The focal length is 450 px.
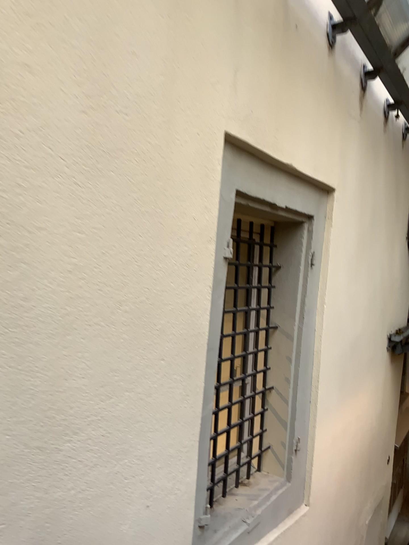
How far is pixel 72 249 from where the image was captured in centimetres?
98

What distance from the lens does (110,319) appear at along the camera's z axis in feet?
3.63

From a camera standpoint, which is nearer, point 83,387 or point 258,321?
point 83,387

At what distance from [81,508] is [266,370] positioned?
1460 millimetres

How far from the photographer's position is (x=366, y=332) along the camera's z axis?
3246 millimetres

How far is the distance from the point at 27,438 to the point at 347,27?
2.29 m

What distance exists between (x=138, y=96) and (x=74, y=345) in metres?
0.62

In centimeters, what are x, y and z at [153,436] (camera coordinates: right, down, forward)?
(-15, 47, 129)

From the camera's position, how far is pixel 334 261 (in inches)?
101

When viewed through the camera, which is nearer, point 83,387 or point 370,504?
point 83,387

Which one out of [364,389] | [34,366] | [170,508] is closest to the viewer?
[34,366]

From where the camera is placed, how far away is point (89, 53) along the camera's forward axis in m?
0.98

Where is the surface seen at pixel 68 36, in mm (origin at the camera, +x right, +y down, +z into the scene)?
(-280, -480, 928)

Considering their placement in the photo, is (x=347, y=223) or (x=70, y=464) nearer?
(x=70, y=464)

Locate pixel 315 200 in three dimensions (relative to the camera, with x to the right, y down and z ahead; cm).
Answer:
(57, -37, 234)

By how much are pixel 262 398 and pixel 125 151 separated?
170 cm

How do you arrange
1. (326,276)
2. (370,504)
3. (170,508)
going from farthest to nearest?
(370,504) > (326,276) > (170,508)

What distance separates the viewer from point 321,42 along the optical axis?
213 cm

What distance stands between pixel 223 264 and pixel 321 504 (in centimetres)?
183

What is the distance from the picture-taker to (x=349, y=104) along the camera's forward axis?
2576mm

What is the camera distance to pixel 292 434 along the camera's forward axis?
2369 millimetres

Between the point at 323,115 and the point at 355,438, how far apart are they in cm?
227

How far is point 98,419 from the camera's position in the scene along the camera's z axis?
110cm
